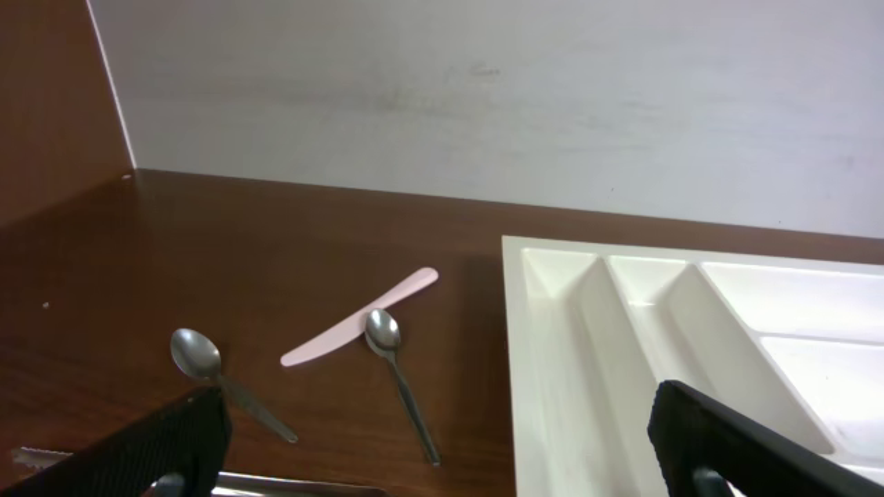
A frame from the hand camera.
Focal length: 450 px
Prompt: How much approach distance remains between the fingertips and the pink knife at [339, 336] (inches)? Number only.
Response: 8.9

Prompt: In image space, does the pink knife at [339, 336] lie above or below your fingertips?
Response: Above.

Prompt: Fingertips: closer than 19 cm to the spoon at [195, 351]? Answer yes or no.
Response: No.

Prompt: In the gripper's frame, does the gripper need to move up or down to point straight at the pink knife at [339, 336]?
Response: down

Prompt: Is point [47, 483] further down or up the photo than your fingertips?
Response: Down.

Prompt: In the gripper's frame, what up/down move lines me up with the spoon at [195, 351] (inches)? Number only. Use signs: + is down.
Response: 5.3

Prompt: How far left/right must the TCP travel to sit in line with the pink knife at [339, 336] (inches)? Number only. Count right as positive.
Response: -3.3

